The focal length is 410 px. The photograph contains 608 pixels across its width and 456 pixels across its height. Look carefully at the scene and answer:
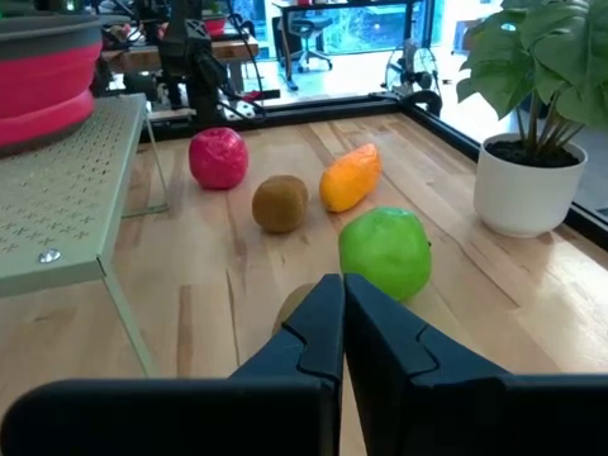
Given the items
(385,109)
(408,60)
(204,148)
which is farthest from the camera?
(408,60)

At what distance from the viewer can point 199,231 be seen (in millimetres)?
461

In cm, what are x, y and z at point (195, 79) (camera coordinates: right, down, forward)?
(-17.9, -24.7, 68.1)

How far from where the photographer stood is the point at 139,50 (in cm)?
156.8

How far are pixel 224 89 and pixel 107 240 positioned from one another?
610mm

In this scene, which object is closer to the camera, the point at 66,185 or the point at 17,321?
the point at 66,185

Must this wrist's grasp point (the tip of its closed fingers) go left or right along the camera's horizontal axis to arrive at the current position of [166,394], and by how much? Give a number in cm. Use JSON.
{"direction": "left", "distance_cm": 2.4}

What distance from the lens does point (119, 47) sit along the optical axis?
1.60 metres

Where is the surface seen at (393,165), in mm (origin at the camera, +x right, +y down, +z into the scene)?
(127, -89, 582)

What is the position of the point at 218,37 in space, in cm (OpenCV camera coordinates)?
(-35.1, -78.6, 169.0)

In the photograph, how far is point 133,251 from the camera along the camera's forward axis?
0.43 meters

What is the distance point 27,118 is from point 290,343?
30.9 centimetres

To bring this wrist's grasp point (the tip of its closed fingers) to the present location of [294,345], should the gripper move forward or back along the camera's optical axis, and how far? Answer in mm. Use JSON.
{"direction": "back", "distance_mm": 41}

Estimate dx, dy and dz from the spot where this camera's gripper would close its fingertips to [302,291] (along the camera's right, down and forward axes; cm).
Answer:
(-1.3, 2.9, 19.4)

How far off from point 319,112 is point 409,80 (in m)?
2.93

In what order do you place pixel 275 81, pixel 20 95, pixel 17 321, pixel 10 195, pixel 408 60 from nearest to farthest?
pixel 10 195
pixel 20 95
pixel 17 321
pixel 408 60
pixel 275 81

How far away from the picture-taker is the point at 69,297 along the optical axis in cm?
37.3

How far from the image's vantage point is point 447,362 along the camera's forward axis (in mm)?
62

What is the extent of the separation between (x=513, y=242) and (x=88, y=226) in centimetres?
37.9

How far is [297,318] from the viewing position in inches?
3.09

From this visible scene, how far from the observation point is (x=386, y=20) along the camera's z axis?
4.38 metres

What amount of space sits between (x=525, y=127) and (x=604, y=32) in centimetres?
13.0

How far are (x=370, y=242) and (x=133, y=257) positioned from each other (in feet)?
0.82

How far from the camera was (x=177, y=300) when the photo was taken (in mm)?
364

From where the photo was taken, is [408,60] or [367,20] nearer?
[408,60]

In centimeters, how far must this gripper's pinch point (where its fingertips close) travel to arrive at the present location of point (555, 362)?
25.6

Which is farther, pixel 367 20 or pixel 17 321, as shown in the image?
pixel 367 20
